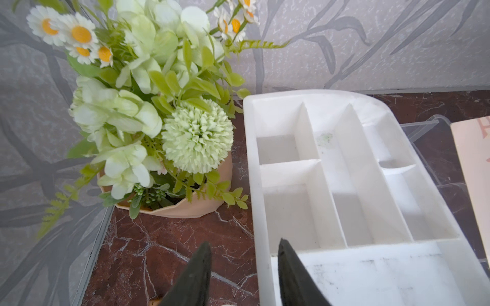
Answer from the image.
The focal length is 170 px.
Where's the white organiser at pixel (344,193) relative to the claw, left or right?
Answer:
Pretty sure it's right.
Estimate how much forward motion is left before the fingertips come level with the white organiser.
Answer:
Still 7.9 centimetres.
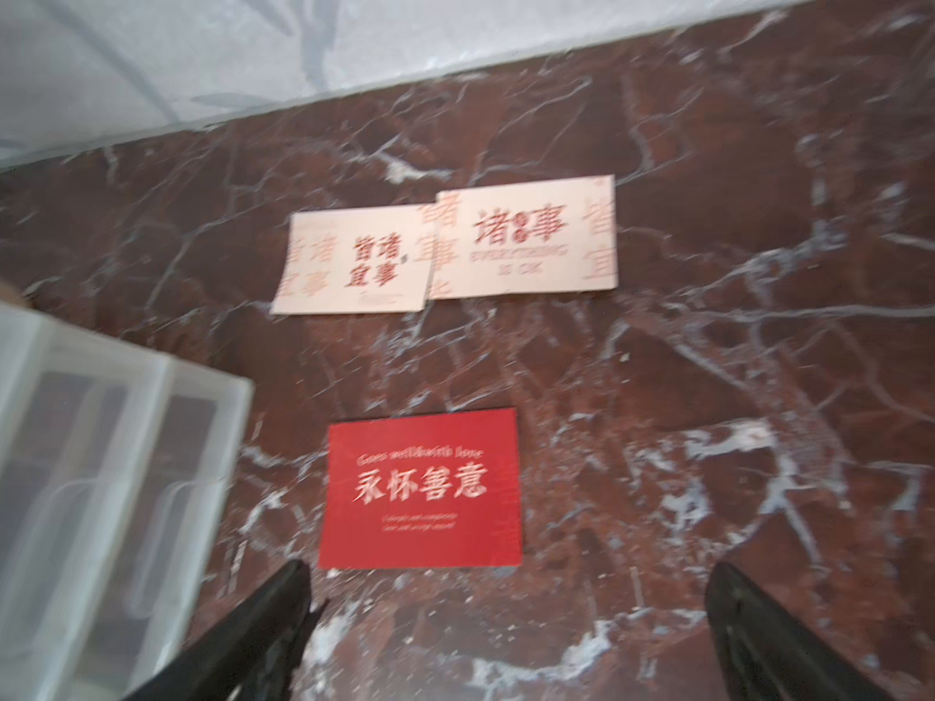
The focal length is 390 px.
Where's the red card relative to the claw, left or right?
Answer:
Pretty sure it's left.
Estimate how much forward motion is left before the fingertips come level with the red card.
Answer:
Still 14.5 centimetres.
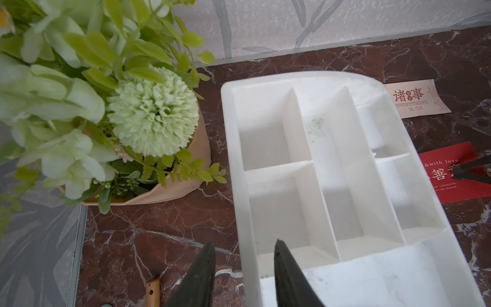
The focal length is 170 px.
Where's the organiser at pixel (333,189) relative to the claw, left or right?
Answer:
Pretty sure it's right.
Estimate how much forward motion is left before the fingertips come level with the organiser at pixel (333,189).
Answer:
Still 7.3 centimetres.
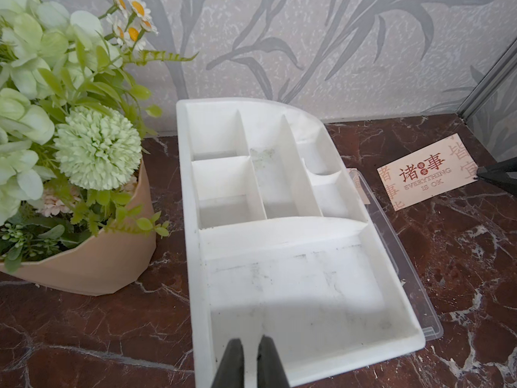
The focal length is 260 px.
Where's the organiser at pixel (293,268) relative to the claw, left or right?
Answer:
Pretty sure it's right.
Estimate how much forward motion is left before the fingertips come level with the organiser at pixel (293,268).
Answer:
Still 12.3 centimetres.
